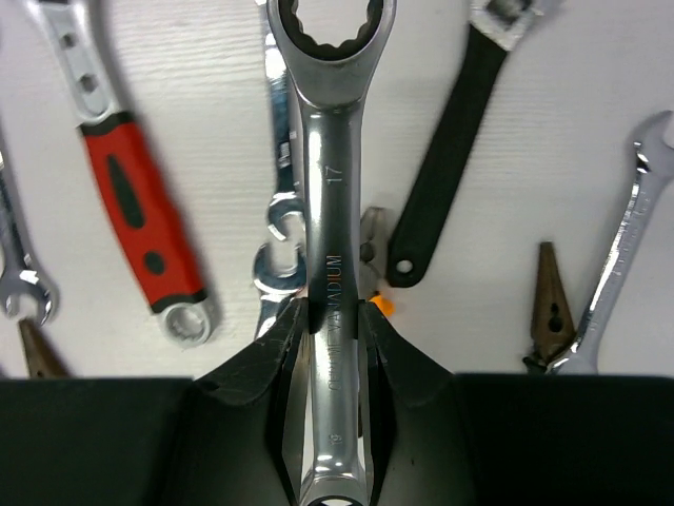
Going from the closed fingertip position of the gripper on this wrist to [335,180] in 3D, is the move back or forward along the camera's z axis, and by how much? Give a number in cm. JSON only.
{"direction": "back", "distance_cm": 2.7}

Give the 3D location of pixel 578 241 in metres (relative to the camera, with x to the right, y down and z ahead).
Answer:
(0.130, -0.005, 0.219)

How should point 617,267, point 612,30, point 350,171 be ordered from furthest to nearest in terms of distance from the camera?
point 617,267, point 612,30, point 350,171

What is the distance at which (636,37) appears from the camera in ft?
0.631

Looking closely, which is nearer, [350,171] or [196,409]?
[196,409]

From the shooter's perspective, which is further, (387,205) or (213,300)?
(213,300)

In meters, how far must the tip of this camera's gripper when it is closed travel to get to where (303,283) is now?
0.083

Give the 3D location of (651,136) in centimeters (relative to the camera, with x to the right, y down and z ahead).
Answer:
(15.5, -5.6, 20.0)

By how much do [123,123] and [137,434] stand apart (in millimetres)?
213

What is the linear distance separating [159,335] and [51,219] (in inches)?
3.55

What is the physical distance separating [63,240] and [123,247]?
0.149 ft

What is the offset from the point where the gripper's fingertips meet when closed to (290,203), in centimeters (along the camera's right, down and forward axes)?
(-2.3, -4.6, 7.3)

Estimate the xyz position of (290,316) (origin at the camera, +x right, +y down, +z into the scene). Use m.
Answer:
(-0.013, 0.019, 0.121)

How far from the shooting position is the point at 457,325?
9.28 inches

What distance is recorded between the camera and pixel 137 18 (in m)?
0.203

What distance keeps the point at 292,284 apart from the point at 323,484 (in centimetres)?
11.0

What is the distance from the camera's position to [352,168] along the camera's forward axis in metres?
0.122

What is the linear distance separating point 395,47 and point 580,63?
89mm

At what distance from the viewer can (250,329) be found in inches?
9.63

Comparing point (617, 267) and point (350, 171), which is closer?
point (350, 171)

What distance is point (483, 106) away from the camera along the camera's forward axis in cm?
20.0

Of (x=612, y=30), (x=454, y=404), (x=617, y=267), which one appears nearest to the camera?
(x=454, y=404)

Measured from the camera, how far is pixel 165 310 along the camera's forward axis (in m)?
0.234

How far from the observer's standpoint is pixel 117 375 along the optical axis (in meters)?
0.259

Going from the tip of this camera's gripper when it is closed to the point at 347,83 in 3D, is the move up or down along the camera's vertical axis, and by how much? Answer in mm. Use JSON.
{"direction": "up", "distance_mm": 65}

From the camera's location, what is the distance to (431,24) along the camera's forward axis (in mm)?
196

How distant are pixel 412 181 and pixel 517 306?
92 mm
